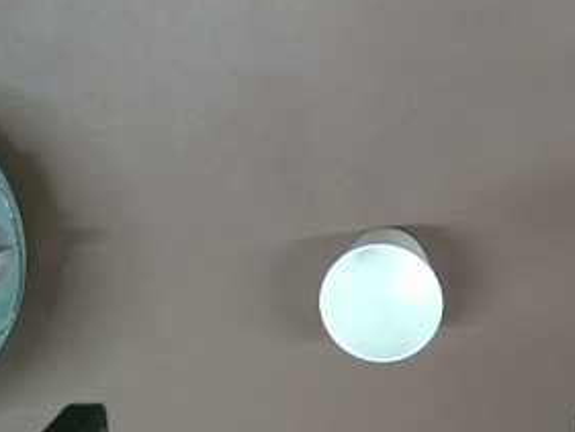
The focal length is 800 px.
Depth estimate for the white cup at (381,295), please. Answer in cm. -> Roughly 49.0 centimeters.
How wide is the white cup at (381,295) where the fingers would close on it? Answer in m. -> Roughly 0.079 meters.
